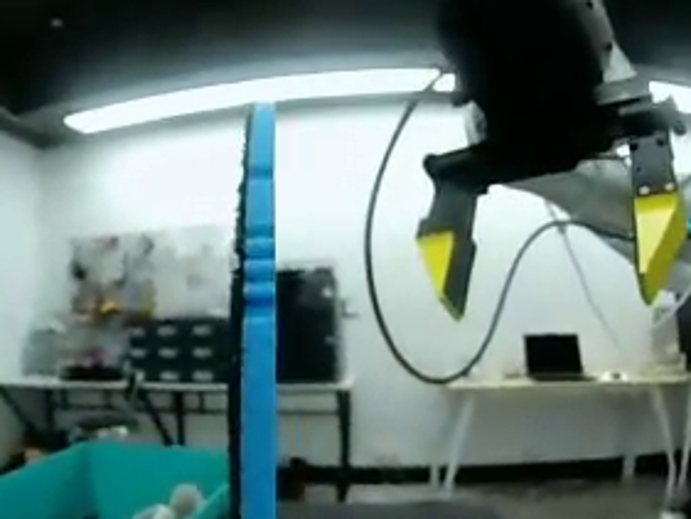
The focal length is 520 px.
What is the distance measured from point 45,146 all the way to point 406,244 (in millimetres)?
2879

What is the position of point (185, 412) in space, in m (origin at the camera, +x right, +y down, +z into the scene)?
(-1.030, 0.979, 3.146)

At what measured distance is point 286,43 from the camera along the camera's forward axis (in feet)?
10.010

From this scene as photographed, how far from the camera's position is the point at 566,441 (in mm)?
3024

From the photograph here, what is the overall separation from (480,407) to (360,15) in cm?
254.3

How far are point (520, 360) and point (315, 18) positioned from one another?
2448 millimetres

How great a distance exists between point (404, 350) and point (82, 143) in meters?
2.836

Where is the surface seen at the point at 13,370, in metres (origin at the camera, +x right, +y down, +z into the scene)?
(-2.316, 0.716, 3.045)

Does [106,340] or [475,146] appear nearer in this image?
[475,146]

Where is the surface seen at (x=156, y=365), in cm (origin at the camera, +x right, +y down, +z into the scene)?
(-112.3, 61.6, 289.7)

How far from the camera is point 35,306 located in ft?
11.093

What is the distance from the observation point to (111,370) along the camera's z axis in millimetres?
3056

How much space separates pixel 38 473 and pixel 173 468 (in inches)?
7.96

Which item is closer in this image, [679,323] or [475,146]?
[475,146]

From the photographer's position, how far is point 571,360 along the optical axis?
272.2 cm

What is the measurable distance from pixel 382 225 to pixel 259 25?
149.0 centimetres

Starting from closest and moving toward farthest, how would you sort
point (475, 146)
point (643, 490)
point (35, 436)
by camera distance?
point (475, 146), point (643, 490), point (35, 436)

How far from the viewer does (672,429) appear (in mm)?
2824

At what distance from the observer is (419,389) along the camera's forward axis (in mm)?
3085

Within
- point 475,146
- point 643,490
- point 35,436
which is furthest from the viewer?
point 35,436

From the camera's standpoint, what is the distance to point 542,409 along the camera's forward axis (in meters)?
3.066

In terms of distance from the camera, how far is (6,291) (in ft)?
9.977

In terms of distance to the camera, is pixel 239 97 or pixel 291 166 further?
pixel 291 166
